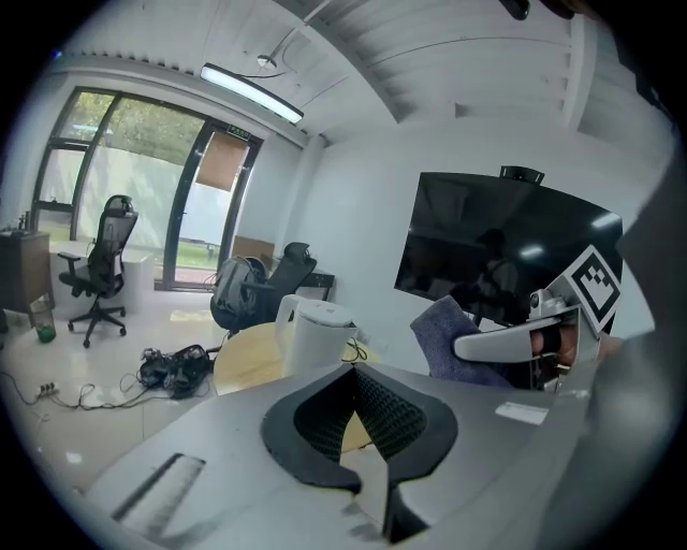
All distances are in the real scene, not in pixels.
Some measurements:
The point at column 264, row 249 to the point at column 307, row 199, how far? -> 1.01 m
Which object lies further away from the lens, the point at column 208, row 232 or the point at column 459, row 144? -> the point at column 208, row 232
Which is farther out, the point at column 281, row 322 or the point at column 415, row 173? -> the point at column 415, row 173
